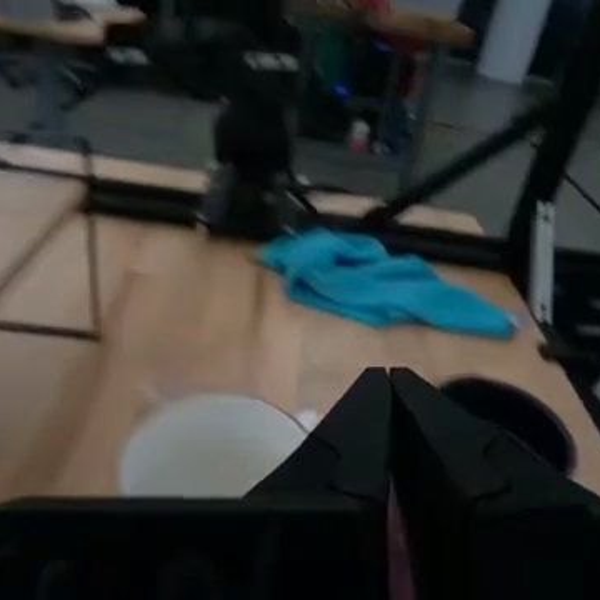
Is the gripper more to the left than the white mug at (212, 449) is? no
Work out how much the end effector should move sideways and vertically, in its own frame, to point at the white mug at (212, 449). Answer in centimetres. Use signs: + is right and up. -7.9, -10.7
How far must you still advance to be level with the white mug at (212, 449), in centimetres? 13.6
